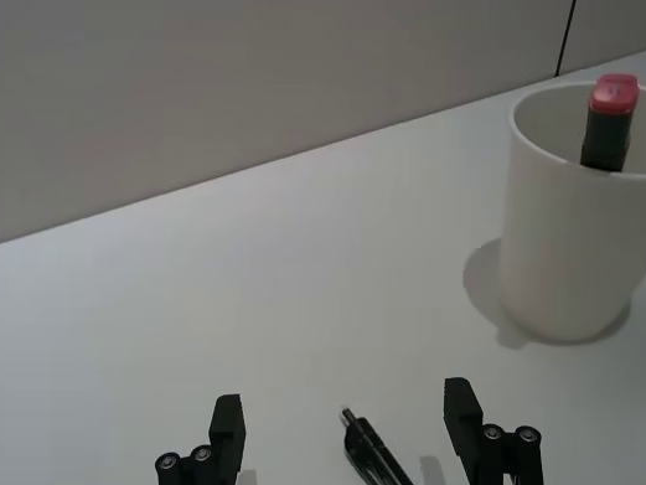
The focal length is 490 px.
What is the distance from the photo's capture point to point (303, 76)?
0.422 meters

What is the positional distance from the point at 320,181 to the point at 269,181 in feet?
0.142

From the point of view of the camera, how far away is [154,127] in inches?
15.21

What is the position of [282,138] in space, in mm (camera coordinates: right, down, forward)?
(-38, -96, 452)

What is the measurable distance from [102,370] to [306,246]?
0.522 feet

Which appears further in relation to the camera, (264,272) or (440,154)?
(440,154)

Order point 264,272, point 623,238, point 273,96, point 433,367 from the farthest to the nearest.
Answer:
point 273,96 > point 264,272 > point 433,367 > point 623,238

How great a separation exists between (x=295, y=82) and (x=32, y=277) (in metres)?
0.255

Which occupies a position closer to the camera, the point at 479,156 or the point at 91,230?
the point at 91,230

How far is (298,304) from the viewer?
32.8 centimetres

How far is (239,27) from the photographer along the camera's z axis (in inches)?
14.61

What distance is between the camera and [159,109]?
0.380 m

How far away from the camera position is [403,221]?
1.253ft

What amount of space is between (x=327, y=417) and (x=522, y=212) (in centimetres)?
15.3

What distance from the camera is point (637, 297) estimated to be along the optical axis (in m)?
0.323

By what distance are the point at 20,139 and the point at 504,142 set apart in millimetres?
400

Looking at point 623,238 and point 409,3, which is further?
point 409,3

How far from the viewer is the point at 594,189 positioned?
0.207m

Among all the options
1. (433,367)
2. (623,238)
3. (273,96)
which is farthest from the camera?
(273,96)

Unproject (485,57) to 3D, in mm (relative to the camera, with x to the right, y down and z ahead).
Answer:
(170, -193, 507)

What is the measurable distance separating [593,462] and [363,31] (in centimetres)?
35.9

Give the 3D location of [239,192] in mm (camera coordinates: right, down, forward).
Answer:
(-69, -41, 408)

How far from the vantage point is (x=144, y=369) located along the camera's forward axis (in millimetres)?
296
